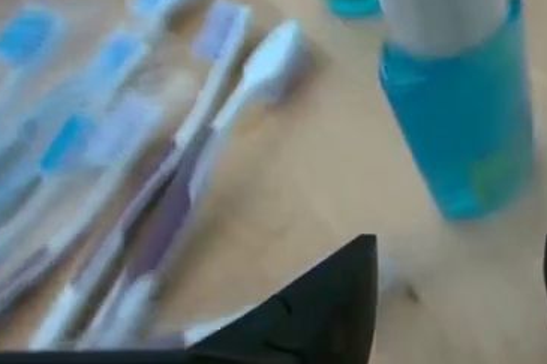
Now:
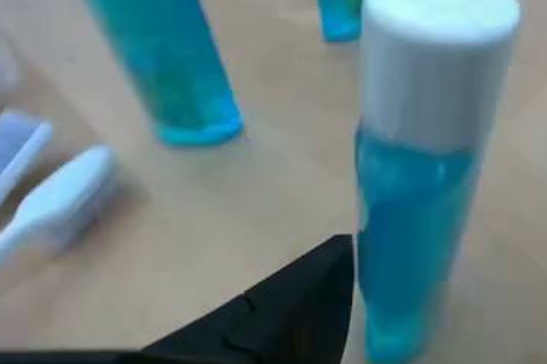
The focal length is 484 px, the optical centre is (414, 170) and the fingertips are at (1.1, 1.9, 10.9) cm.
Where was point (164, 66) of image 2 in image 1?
out of view
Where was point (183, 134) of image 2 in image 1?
out of view
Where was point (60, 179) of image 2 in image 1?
[265, 50]
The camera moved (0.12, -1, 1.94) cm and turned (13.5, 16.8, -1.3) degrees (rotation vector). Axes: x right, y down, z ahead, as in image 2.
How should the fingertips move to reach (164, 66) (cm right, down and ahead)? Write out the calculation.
Match in image 1: out of view, so can't triangulate
Estimated depth ~ 15.0 cm
Right of the camera = (x - centre x) * depth / focal length = (164 - 414) * 15.0 / 484 = -7.7 cm
Down from the camera = (y - centre y) * depth / focal length = (66 - 170) * 15.0 / 484 = -3.2 cm
From the fingertips = (right, down, depth) - fingertips = (-7.7, -3.2, 15.0) - (1.1, 1.9, 10.9) = (-8.8, -5.1, 4.1) cm
Would closing now pinch that exact spot? no
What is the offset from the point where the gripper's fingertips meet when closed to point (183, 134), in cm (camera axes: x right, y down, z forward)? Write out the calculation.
Match in image 1: out of view, so can't triangulate
Estimated depth ~ 17.0 cm
Right of the camera = (x - centre x) * depth / focal length = (183 - 414) * 17.0 / 484 = -8.1 cm
Down from the camera = (y - centre y) * depth / focal length = (134 - 170) * 17.0 / 484 = -1.3 cm
From the fingertips = (right, down, depth) - fingertips = (-8.1, -1.3, 17.0) - (1.1, 1.9, 10.9) = (-9.2, -3.2, 6.1) cm
Would closing now pinch that exact spot? no
